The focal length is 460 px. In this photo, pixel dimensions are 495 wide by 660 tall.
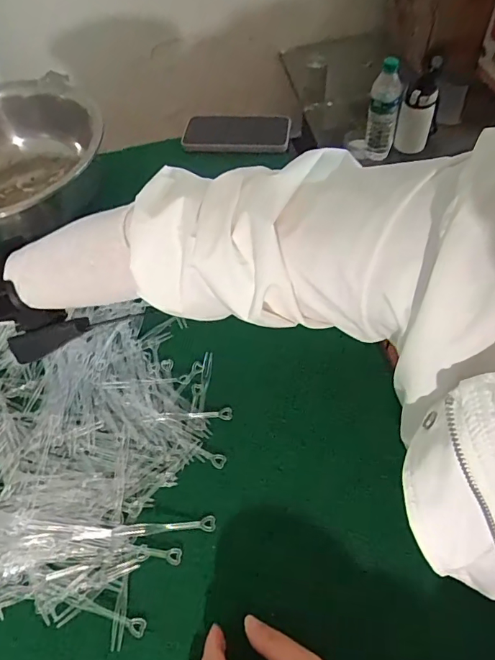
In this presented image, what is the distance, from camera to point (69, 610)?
367 millimetres

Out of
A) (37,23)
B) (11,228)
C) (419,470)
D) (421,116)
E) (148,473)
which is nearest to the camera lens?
(419,470)

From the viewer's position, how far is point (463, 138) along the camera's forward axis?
1.105 meters

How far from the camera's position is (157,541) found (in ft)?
1.278

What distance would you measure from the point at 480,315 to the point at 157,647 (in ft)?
1.111

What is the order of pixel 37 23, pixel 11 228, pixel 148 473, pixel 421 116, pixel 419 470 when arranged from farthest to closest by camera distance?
pixel 37 23, pixel 421 116, pixel 11 228, pixel 148 473, pixel 419 470

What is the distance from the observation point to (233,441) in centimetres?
43.5

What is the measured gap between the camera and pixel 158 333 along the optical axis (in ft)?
1.638

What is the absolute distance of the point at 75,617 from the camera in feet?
1.196

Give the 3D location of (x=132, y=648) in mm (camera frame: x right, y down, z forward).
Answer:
(-89, 246, 353)

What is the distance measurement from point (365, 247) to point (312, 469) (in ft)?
0.752

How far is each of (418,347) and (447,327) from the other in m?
0.021

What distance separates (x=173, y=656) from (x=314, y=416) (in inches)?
8.65

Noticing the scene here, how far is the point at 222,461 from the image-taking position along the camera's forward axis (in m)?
0.426

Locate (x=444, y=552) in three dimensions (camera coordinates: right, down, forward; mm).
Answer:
(112, 126, 259)

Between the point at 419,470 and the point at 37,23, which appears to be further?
the point at 37,23

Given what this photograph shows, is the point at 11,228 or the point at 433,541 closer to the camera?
the point at 433,541

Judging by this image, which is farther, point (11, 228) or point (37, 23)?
point (37, 23)

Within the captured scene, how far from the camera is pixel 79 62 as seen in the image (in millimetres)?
1326

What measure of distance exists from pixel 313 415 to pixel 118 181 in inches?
18.08

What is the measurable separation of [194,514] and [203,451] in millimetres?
56

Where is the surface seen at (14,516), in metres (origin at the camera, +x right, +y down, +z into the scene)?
(-0.203, 0.162, 0.397)

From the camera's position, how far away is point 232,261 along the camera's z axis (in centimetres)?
30.4
